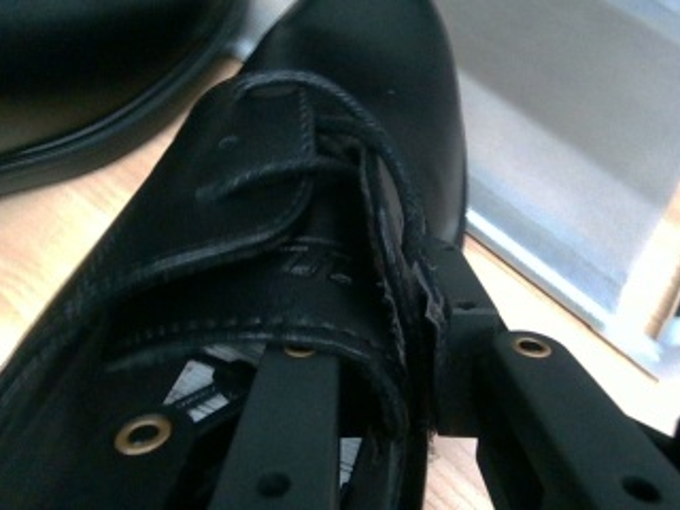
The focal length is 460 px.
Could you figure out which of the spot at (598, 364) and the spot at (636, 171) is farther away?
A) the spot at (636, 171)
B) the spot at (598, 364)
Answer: A)
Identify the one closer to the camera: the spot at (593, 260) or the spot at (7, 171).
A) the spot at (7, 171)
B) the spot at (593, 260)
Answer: A)
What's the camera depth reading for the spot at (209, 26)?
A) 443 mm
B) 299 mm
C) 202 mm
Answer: C)
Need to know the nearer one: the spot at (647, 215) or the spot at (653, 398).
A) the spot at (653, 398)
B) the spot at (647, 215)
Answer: A)
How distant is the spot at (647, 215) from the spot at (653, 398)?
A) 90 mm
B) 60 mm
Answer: A)
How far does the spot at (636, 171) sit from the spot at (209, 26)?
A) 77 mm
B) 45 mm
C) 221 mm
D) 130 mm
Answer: C)
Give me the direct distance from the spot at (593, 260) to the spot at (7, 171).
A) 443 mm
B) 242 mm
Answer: B)
